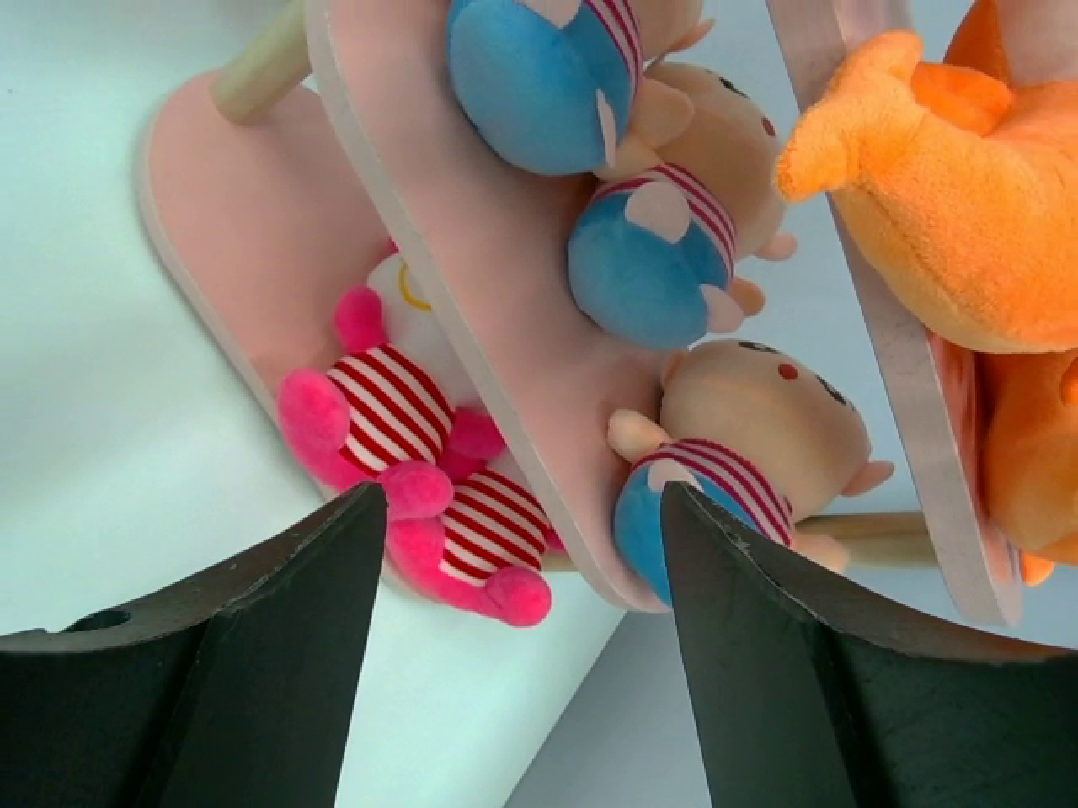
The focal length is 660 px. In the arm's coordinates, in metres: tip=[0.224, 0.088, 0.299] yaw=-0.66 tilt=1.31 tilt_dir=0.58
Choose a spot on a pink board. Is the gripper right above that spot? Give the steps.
Pink board: pixel (480, 228)
Where the gripper would land: (78, 548)
Gap right in the picture ≈ 0.074 m
Gap up in the picture ≈ 0.137 m
Picture right, in the arm's axes = (cos(yaw), sin(yaw)) = (cos(-0.66), sin(-0.66)) = (0.790, -0.613)
Picture up, in the arm's axes = (-sin(yaw), cos(yaw)) = (0.613, 0.790)
Move = gap right * picture right + gap up * picture up = 0.074 * (0.790, -0.613) + 0.137 * (0.613, 0.790) = (0.142, 0.063) m
Goal = tip + move = (0.224, 0.088) + (0.142, 0.063) = (0.366, 0.151) m
Length of the move = sqrt(0.142^2 + 0.063^2) = 0.155 m
Lined up (within 0.02 m)? 0.155 >= 0.02, so no
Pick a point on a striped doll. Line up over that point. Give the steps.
Striped doll: pixel (551, 88)
Where the gripper would land: (78, 548)
Gap right in the picture ≈ 0.052 m
Gap up in the picture ≈ 0.167 m
Picture right, in the arm's axes = (cos(yaw), sin(yaw)) = (cos(-0.66), sin(-0.66)) = (0.790, -0.613)
Picture up, in the arm's axes = (-sin(yaw), cos(yaw)) = (0.613, 0.790)
Move = gap right * picture right + gap up * picture up = 0.052 * (0.790, -0.613) + 0.167 * (0.613, 0.790) = (0.143, 0.100) m
Goal = tip + move = (0.224, 0.088) + (0.143, 0.100) = (0.367, 0.188) m
Length of the move = sqrt(0.143^2 + 0.100^2) = 0.174 m
Lined up before moving (within 0.02 m)? 0.174 >= 0.02, so no
